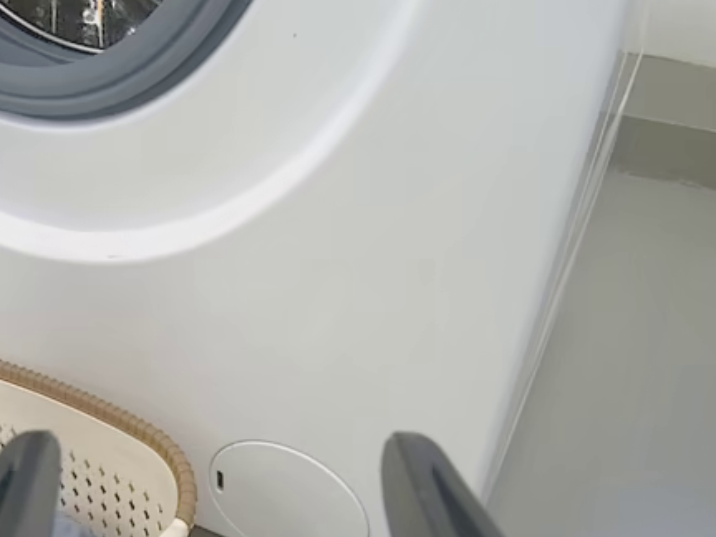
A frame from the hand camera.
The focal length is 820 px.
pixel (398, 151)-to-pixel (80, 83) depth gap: 0.055 m
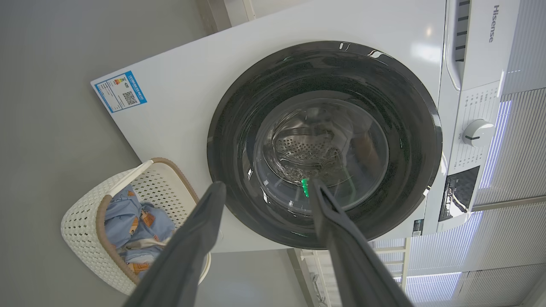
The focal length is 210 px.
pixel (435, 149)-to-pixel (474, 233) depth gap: 1.285 m
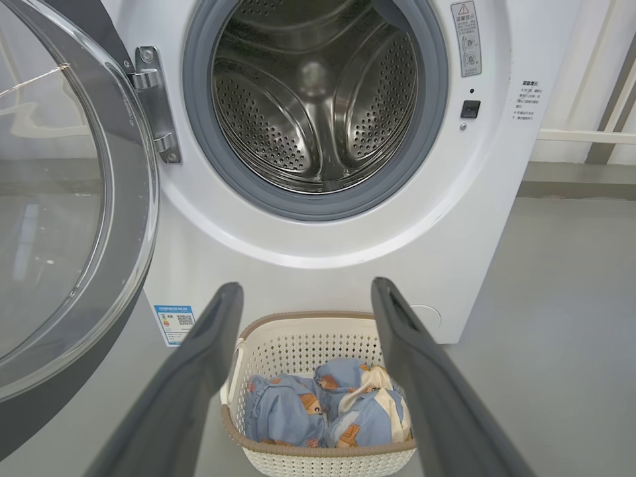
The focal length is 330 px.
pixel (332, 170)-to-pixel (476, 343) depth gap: 0.185 m
